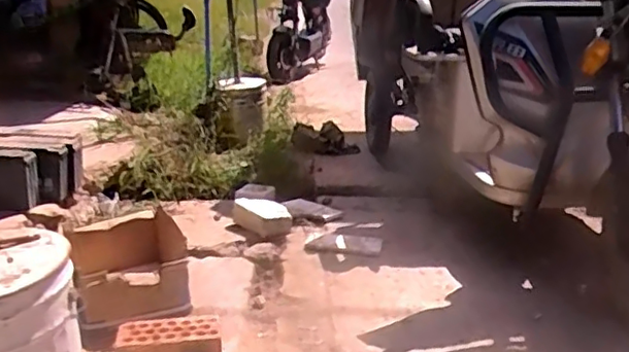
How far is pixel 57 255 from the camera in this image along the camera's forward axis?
1.101 meters

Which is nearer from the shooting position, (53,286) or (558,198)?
(53,286)

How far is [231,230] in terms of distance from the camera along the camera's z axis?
2.368 meters

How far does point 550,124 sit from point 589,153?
0.454 ft

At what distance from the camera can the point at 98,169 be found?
8.247 feet

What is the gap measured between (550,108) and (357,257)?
0.770m

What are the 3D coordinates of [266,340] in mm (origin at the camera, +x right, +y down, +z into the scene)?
(-124, 426, 1638)

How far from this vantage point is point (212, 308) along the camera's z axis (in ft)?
5.738

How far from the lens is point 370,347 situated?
1596 mm

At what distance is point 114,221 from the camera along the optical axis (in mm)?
1923

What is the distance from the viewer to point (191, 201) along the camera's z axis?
2.677 metres

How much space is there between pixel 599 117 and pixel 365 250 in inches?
33.97

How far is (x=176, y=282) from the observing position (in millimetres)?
1608

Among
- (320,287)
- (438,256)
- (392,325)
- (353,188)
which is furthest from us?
(353,188)

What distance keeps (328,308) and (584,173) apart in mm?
852

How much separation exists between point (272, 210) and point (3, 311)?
1.408m

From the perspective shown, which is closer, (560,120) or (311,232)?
(560,120)

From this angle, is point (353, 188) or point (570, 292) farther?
point (353, 188)

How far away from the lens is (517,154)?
6.339ft

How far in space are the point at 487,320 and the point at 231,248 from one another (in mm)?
894

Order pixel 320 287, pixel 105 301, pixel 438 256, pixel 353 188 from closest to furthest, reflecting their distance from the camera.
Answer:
pixel 105 301 → pixel 320 287 → pixel 438 256 → pixel 353 188

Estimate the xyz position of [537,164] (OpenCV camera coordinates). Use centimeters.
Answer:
(67.6, -3.6, 189.8)

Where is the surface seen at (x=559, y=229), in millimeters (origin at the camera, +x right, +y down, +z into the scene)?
(772, 167, 1980)
